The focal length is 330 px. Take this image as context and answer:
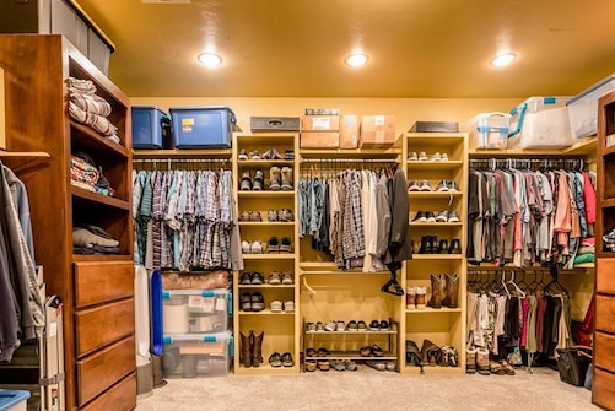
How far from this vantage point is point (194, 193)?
8.56ft

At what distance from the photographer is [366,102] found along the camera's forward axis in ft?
10.4

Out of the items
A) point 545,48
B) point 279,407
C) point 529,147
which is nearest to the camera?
point 279,407

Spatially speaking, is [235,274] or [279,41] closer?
[279,41]

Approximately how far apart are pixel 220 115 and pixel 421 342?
272 cm

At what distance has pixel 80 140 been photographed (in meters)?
1.80

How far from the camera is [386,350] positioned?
2.97 meters

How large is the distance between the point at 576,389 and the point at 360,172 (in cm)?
221

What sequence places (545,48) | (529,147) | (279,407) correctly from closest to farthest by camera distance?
1. (279,407)
2. (545,48)
3. (529,147)

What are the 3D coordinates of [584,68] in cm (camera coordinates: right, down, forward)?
(213, -106, 270)

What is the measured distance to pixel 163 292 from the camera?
101 inches

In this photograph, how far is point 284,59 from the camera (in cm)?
242

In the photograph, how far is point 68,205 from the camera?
4.80 ft

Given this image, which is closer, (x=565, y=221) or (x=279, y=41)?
(x=279, y=41)

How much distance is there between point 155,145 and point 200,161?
0.41m

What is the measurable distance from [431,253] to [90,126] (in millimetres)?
2595

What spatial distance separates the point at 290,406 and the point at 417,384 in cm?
102

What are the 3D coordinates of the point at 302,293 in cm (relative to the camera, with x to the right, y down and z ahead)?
(-5, 83, 302)

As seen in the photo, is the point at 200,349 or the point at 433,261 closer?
the point at 200,349

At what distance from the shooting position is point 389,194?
2681 millimetres

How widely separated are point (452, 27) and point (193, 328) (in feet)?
9.26

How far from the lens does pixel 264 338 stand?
2.97 meters

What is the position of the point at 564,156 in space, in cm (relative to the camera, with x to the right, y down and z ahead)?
(223, -42, 301)
